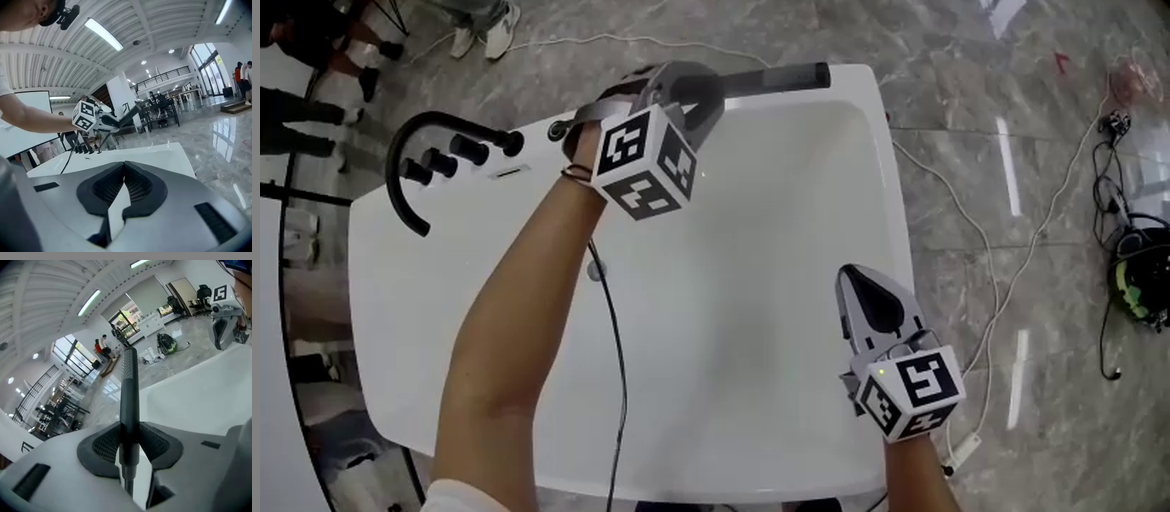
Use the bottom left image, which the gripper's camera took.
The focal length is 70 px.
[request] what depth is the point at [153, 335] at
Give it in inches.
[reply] 115.6 in
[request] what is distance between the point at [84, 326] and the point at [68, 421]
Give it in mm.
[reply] 5015 mm
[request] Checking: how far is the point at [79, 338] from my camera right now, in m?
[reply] 4.096 m
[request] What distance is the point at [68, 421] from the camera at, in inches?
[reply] 67.9 in
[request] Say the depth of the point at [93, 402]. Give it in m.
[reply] 2.474 m
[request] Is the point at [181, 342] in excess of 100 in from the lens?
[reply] no
